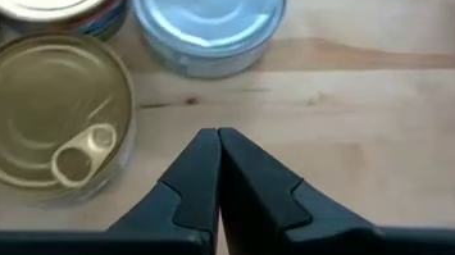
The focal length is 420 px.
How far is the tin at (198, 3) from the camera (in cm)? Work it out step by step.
Real size ~ 8.3 cm
Endpoints: (132, 3), (285, 3)
Apparent size = 285 - 132 = 153 px
Depth = focal length * real size / apparent size = 420 * 8.3 / 153 = 22.8 cm
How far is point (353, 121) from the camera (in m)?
0.235
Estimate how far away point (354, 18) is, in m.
0.263
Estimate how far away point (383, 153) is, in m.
0.228
